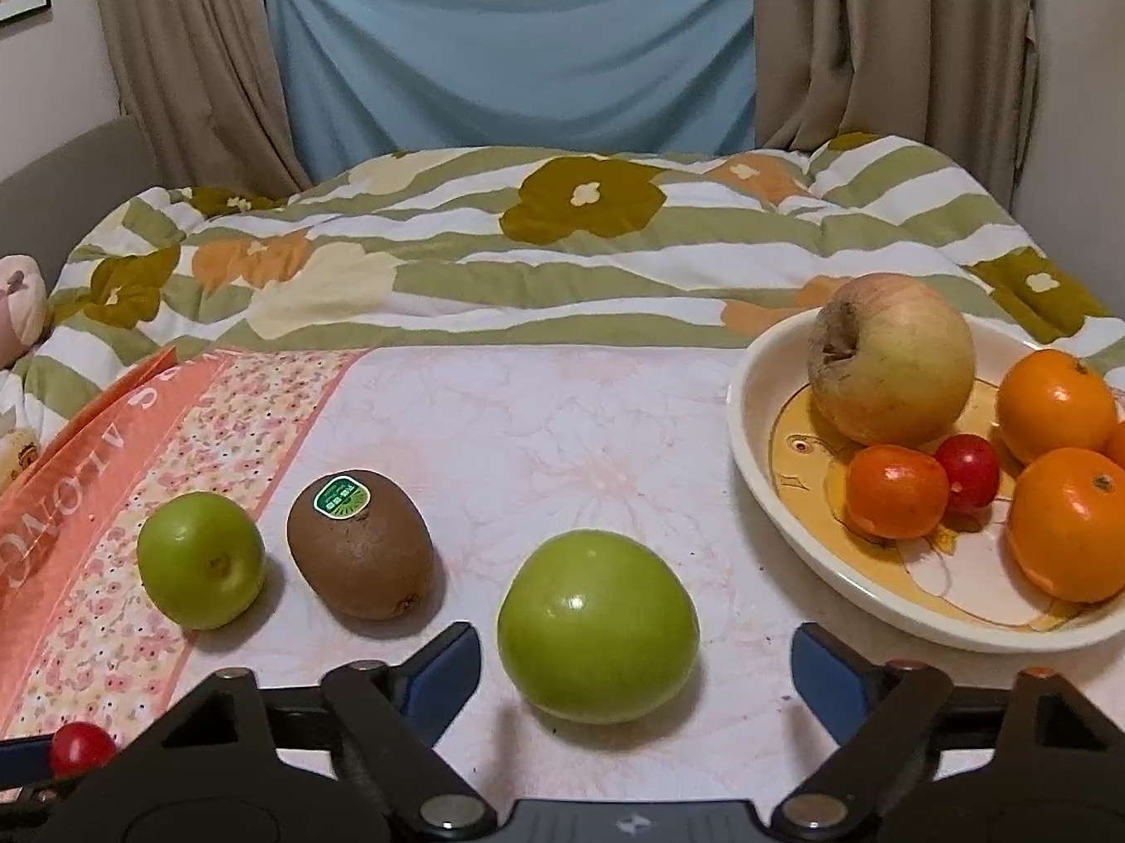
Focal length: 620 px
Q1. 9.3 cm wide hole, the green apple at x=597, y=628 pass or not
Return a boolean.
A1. true

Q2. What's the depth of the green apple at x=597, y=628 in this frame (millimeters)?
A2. 154 mm

